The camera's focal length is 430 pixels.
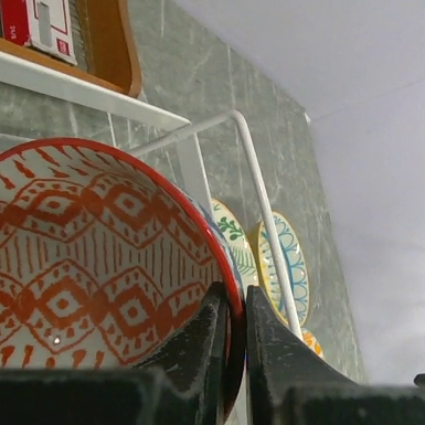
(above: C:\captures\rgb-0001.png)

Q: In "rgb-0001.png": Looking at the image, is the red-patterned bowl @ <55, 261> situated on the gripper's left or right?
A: Left, I think.
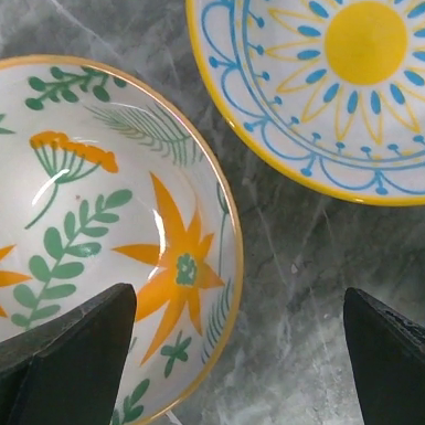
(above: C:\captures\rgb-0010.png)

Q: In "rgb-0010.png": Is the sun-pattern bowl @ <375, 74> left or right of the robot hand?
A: I'm going with right.
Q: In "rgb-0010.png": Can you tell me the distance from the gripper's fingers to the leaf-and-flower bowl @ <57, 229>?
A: roughly 88 mm
